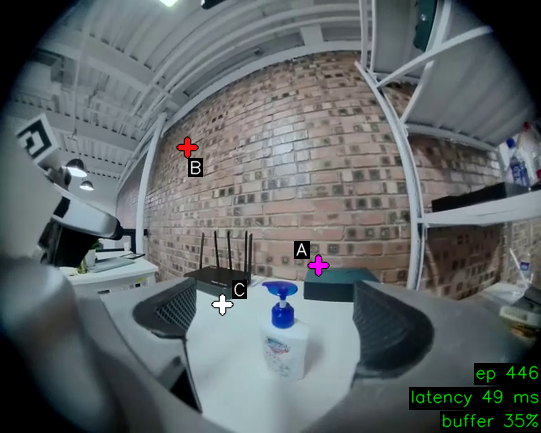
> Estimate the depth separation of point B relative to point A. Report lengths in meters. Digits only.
0.470
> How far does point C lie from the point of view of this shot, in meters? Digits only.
0.338
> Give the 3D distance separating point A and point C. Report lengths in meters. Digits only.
0.392
